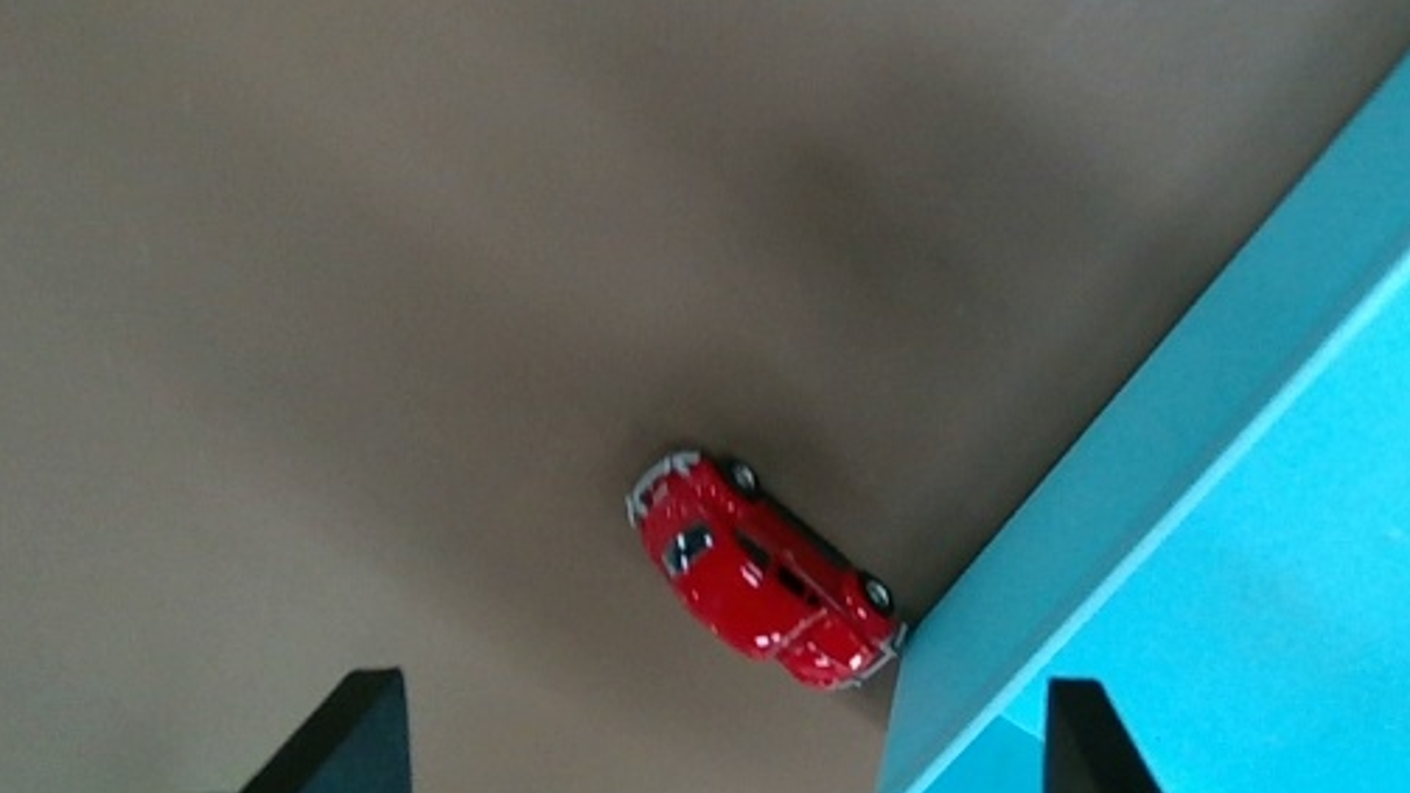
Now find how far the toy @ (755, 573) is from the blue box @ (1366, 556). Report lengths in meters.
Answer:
around 0.221 meters
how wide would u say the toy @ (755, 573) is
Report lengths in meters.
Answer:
around 0.050 meters
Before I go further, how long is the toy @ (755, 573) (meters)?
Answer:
around 0.113 meters
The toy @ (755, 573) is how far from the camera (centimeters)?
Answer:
around 38.1 centimeters
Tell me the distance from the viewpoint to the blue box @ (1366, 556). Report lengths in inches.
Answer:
around 15.4 inches
